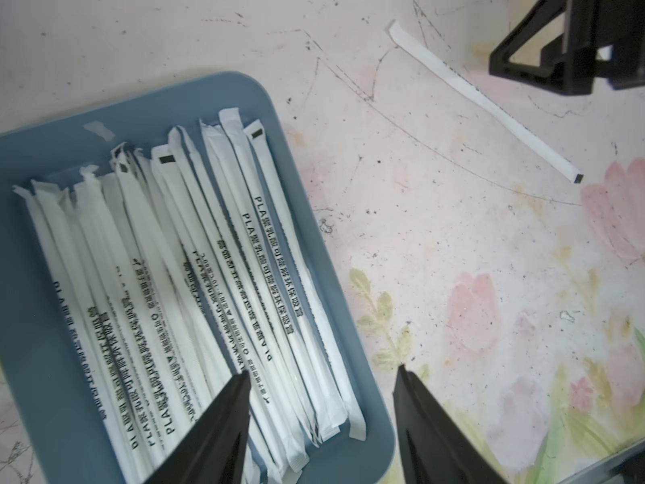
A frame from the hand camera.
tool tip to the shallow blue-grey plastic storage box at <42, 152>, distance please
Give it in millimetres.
About 209 millimetres
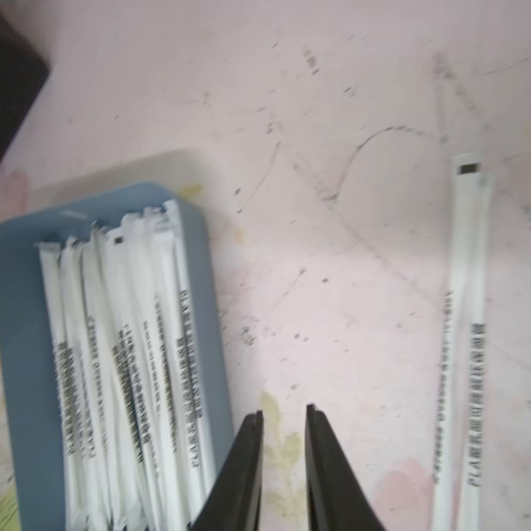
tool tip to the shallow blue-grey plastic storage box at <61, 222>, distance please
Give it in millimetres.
About 257 millimetres
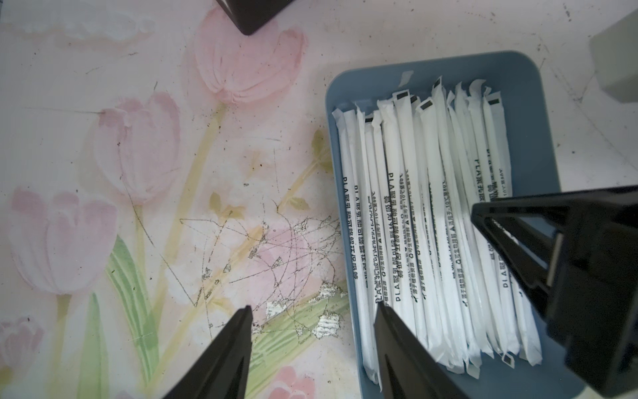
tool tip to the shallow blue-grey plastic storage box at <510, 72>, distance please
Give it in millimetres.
About 256 millimetres
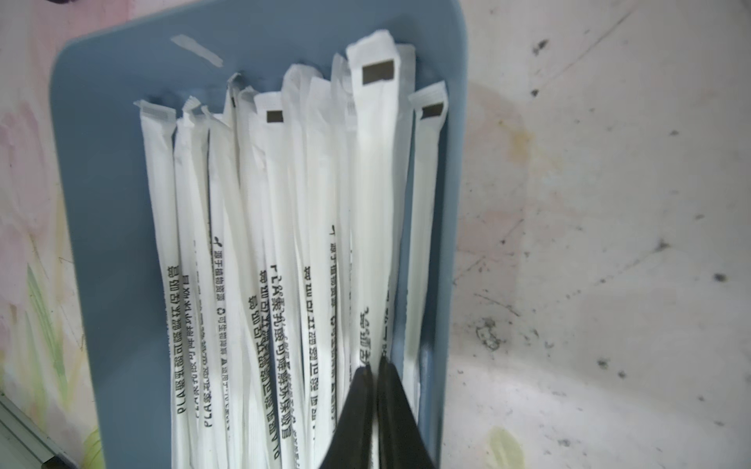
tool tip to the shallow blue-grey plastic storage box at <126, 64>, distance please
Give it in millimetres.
About 173 millimetres
